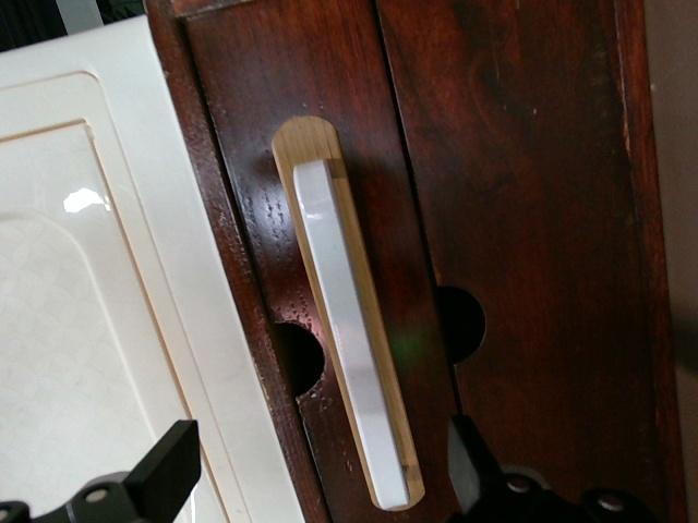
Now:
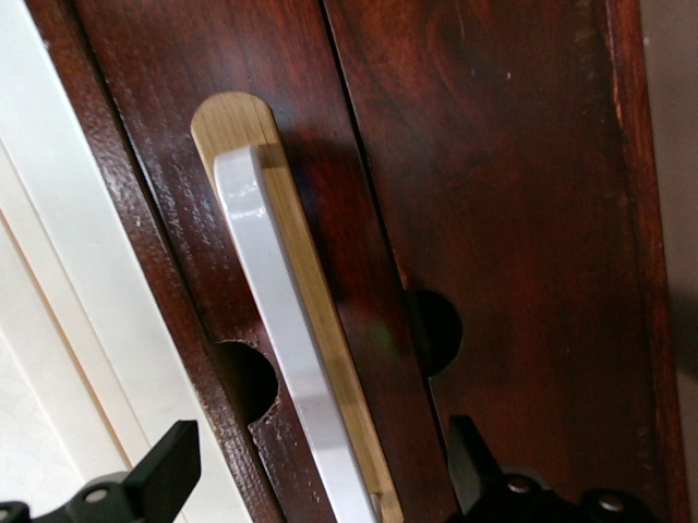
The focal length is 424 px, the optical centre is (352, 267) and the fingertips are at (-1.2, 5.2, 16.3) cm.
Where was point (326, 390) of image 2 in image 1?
[371, 363]
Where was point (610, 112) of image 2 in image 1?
[620, 145]
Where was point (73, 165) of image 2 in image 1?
[174, 169]
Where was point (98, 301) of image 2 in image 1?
[182, 281]
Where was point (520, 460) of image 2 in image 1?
[531, 446]
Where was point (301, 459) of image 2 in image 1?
[339, 430]
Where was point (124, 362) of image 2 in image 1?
[198, 334]
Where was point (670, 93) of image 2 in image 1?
[673, 130]
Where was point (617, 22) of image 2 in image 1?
[628, 70]
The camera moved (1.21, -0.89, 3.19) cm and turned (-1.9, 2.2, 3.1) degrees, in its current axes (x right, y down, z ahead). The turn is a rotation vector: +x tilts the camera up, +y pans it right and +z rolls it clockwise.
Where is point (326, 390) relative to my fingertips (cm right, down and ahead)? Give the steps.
Match in image 1: (371, 363)
Lens distortion: small
With the camera's turn undone = (371, 363) rotated by (1.9, -2.2, -3.1) degrees = (359, 348)
Disparity in y = 348 - 390 = -42 px
Pixels from centre = 348 - 267 = 81 px
Depth = (focal length * move down - pixels from centre * move ahead) / disparity = (424 * (-0.89) - 81 * 3.19) / (-42) = (-377.36 - 258.39) / (-42) = -635.75 / (-42) = 15.1 cm
Right of the camera = (x - centre x) * depth / focal length = (326 - 352) * 15.1 / 424 = -0.9 cm
Down from the camera = (y - centre y) * depth / focal length = (390 - 267) * 15.1 / 424 = 4.4 cm
From the fingertips = (right, down, depth) - fingertips = (-0.9, 4.4, 15.1) - (-1.2, 5.2, 16.3) = (0.3, -0.8, -1.2) cm
Would closing now pinch that exact spot? maybe
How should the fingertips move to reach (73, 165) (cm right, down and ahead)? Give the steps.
Match in image 1: (174, 169)
Lens distortion: small
With the camera's turn undone = (174, 169) rotated by (1.9, -2.2, -3.1) degrees = (147, 163)
Disparity in x = 147 - 73 = 74 px
Pixels from centre = 147 - 352 = -205 px
Depth = (focal length * move right - pixels from centre * move ahead) / disparity = (424 * 1.21 - (-205) * 3.19) / 74 = (513.04 - (-653.95)) / 74 = 1166.99 / 74 = 15.8 cm
Right of the camera = (x - centre x) * depth / focal length = (73 - 352) * 15.8 / 424 = -10.4 cm
Down from the camera = (y - centre y) * depth / focal length = (165 - 267) * 15.8 / 424 = -3.8 cm
From the fingertips = (right, down, depth) - fingertips = (-10.4, -3.8, 15.8) - (-1.2, 5.2, 16.3) = (-9.2, -9.0, -0.5) cm
Would closing now pinch that exact spot? no
